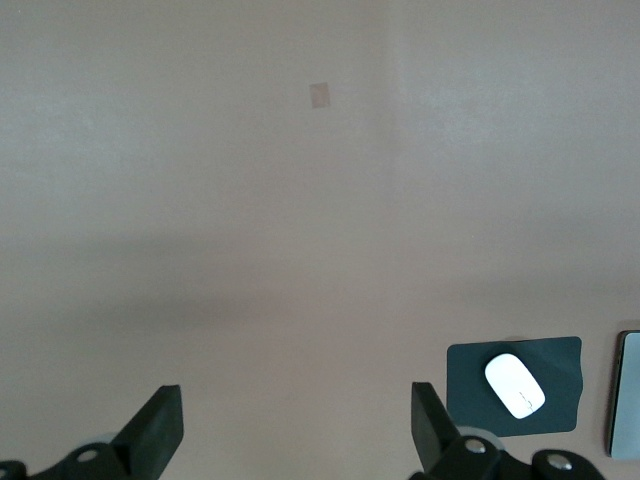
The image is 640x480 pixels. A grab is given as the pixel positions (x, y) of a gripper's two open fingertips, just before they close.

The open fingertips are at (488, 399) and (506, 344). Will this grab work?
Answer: Yes

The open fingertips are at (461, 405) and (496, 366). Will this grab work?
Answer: No

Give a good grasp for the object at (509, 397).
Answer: [[489, 396], [532, 366]]

